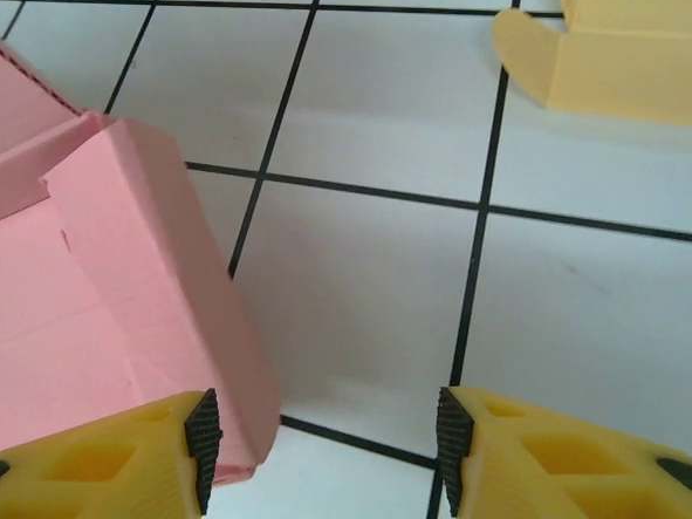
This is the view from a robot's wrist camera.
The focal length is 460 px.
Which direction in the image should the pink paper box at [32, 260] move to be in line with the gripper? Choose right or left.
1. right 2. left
1.
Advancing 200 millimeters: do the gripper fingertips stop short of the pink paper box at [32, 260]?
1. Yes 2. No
2.
